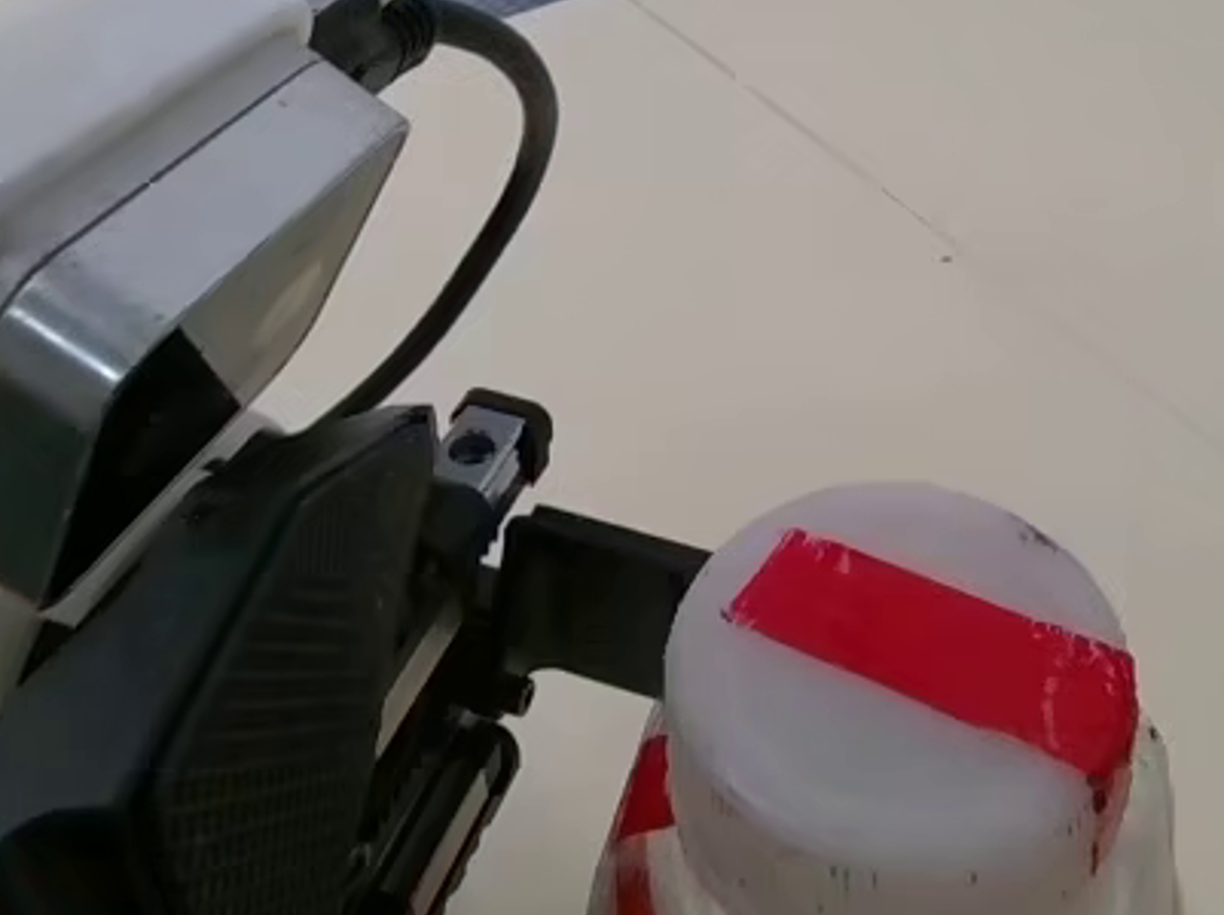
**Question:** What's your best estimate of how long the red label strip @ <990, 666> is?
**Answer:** 0.030 meters

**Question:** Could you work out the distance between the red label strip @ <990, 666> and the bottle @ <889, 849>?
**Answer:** 0.016 meters

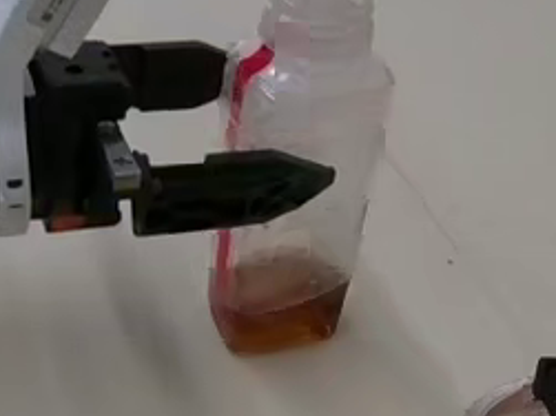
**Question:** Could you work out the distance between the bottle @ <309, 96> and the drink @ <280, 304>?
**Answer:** 0.096 meters

